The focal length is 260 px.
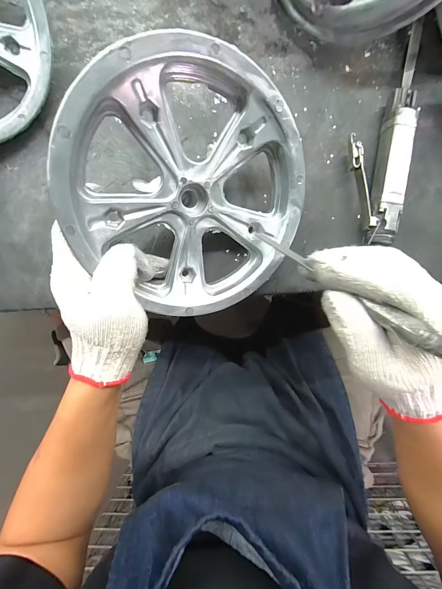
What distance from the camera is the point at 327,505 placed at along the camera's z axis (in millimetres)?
250

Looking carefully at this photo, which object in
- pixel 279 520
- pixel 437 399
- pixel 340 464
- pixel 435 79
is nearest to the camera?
pixel 437 399

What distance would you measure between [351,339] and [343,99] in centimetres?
27.0

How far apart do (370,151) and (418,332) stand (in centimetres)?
23.0

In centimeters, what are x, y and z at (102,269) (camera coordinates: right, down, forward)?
(-9.4, -2.0, 20.3)

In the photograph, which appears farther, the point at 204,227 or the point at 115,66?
the point at 204,227

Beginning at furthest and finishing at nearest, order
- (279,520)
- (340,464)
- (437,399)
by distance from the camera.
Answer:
(340,464), (279,520), (437,399)

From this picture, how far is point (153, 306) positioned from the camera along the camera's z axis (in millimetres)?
241

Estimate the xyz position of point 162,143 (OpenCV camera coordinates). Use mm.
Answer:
(-49, -126, 213)

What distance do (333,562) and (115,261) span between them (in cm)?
29.3

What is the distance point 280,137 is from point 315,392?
346mm

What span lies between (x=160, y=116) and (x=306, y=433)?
41.5 centimetres

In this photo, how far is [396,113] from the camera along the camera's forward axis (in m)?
0.260

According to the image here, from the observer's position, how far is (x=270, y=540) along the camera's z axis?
0.213m

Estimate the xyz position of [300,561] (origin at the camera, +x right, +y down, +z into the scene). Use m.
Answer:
(0.061, 0.206, 0.198)

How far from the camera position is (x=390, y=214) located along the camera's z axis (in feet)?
0.874

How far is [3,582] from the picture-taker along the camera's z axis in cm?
19.1

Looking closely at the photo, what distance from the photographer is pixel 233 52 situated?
0.192 metres

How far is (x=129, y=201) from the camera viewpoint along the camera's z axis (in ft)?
0.711

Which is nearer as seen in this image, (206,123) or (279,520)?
(279,520)

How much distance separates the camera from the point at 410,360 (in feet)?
0.588

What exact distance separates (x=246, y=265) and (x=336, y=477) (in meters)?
0.316
